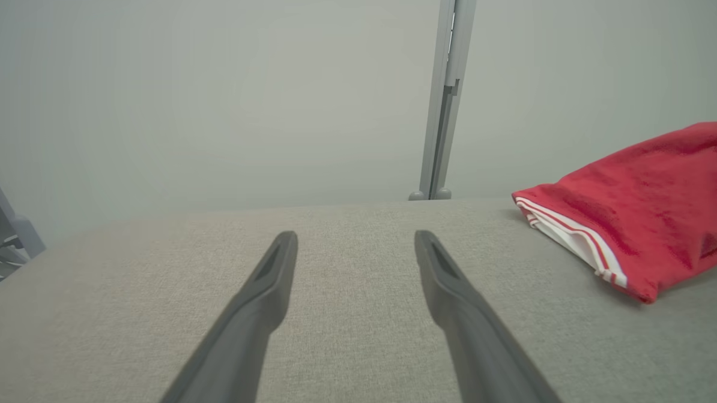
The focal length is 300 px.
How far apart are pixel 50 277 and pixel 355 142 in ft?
1.70

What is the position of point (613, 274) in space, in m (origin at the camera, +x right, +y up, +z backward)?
(0.207, -0.060, -0.234)

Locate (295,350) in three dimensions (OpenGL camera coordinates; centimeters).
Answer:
(-4.3, -10.1, -20.1)

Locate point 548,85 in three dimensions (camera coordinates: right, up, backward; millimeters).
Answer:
(429, 262, -652)

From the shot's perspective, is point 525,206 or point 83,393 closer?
point 83,393

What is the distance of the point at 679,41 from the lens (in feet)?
2.05

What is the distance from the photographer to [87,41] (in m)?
0.49

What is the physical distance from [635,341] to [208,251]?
0.37 meters

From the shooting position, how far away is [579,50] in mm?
620

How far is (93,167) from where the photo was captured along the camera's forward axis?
0.60 metres

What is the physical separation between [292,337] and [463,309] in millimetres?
172

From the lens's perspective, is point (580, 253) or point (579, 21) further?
point (579, 21)

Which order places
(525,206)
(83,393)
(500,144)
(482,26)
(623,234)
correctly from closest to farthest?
(83,393) < (623,234) < (525,206) < (482,26) < (500,144)

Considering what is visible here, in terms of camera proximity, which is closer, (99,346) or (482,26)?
(99,346)

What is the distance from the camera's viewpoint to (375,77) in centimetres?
59.3

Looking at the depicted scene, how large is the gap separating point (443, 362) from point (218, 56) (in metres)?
0.59

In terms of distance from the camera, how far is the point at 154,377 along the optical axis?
0.606ft

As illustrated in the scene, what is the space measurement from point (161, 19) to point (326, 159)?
1.265 feet

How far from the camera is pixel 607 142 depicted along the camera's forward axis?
0.74 meters

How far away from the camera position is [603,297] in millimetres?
236

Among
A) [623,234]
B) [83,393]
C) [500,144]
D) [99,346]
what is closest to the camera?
[83,393]

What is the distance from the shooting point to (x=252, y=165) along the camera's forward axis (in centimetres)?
64.7

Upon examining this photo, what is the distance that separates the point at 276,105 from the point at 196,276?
41.3cm
